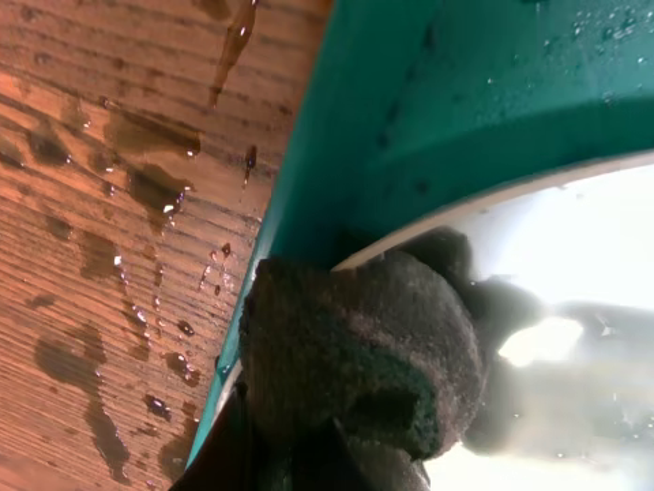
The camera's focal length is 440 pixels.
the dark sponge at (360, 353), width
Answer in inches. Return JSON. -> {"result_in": 1.1}
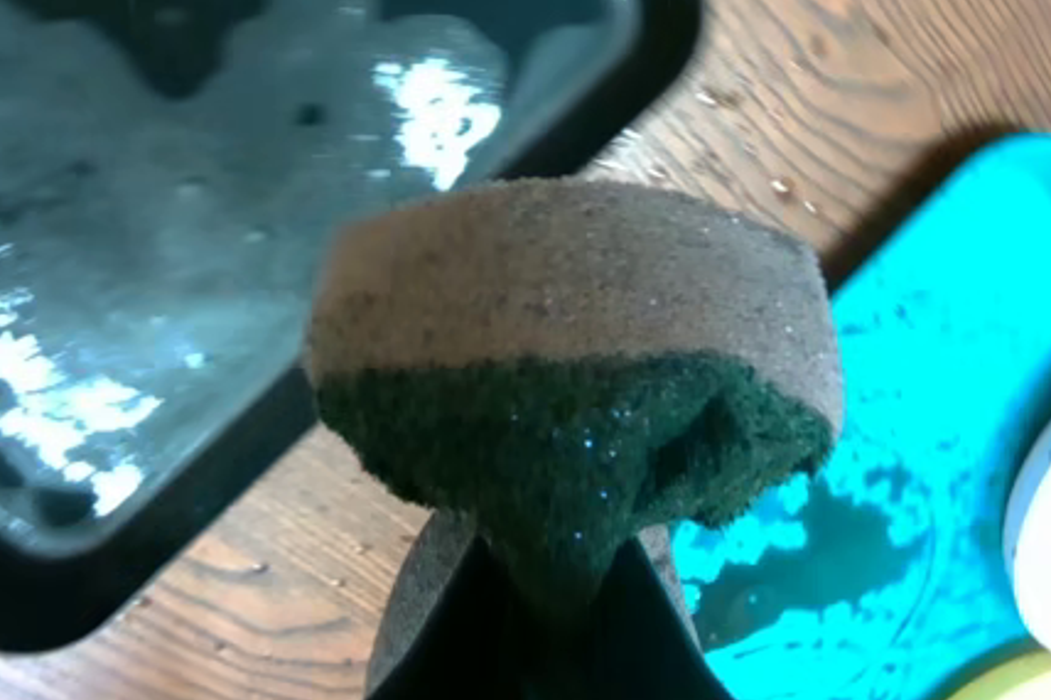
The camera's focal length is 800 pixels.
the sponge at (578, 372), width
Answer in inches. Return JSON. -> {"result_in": 2.0}
